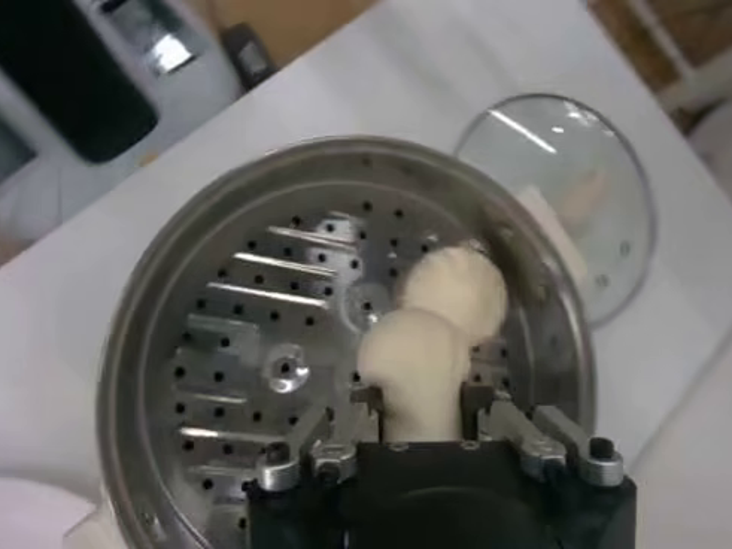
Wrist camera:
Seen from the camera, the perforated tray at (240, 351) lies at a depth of 34.0 cm.
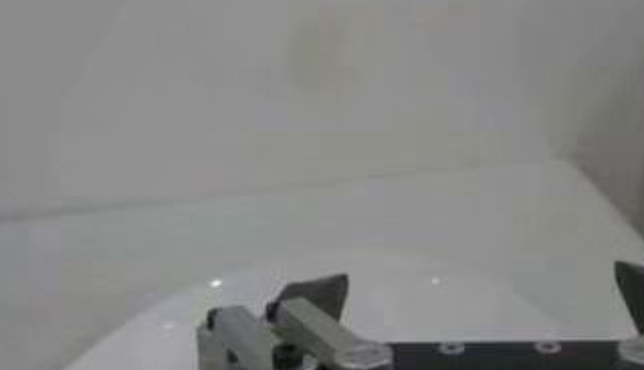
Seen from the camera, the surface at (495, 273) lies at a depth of 51.9 cm.
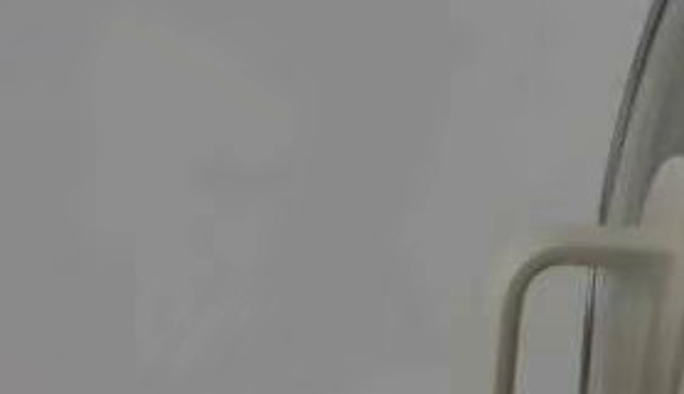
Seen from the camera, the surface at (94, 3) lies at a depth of 49.6 cm.
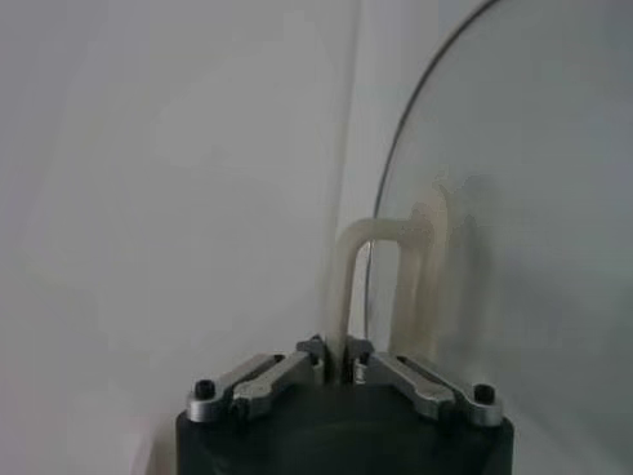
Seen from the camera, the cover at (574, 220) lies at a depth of 14.6 cm.
